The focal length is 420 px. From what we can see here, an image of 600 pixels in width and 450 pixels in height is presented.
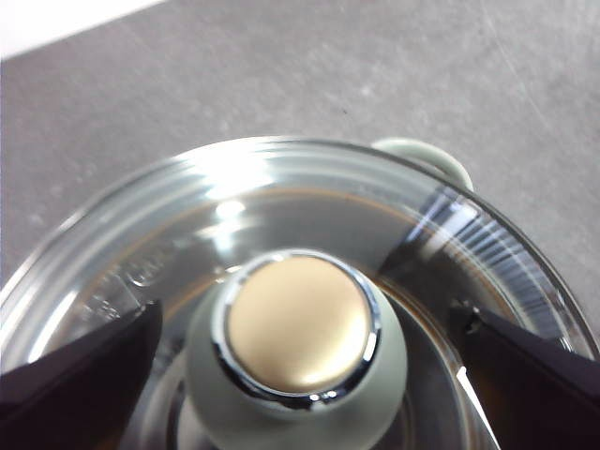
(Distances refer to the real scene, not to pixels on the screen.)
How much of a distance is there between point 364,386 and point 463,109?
0.392 m

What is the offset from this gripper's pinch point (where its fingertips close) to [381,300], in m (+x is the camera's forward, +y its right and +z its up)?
(0.002, 0.024, 0.003)

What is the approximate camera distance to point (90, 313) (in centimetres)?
18.9

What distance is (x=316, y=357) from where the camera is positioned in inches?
4.42

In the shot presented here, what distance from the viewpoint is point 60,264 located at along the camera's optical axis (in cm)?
18.6

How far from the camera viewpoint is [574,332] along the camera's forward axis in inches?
6.83

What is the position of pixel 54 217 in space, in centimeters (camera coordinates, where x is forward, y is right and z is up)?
(36.0, -21.2, 0.7)

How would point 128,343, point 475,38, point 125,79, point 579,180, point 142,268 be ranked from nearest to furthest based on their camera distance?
point 128,343, point 142,268, point 579,180, point 125,79, point 475,38

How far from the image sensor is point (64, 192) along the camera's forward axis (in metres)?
0.374

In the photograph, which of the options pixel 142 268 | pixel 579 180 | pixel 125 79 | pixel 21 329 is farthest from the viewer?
pixel 125 79

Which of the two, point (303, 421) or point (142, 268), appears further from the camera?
point (142, 268)

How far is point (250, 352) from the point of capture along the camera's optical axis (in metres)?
0.113

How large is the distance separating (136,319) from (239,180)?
0.114 meters

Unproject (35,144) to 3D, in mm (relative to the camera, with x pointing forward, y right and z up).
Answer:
(403, -256, 76)

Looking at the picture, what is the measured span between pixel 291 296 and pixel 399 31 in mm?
482

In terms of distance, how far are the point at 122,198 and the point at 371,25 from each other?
427mm

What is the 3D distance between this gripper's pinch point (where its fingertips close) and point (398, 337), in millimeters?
31

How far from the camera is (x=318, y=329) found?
0.116 meters

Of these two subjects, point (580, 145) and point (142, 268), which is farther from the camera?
point (580, 145)

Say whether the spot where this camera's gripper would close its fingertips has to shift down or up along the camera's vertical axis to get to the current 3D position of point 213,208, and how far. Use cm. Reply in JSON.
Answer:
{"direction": "up", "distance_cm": 3.5}

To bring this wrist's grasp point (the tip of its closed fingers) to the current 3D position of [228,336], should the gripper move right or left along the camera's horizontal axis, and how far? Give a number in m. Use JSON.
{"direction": "left", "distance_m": 0.021}

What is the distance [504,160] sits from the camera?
405mm

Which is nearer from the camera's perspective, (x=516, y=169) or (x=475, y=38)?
(x=516, y=169)

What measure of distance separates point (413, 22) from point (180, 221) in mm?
447

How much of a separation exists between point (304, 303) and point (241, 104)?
14.10 inches

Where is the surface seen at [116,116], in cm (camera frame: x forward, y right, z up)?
(42.5, -18.9, 10.8)

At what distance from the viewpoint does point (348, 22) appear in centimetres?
52.3
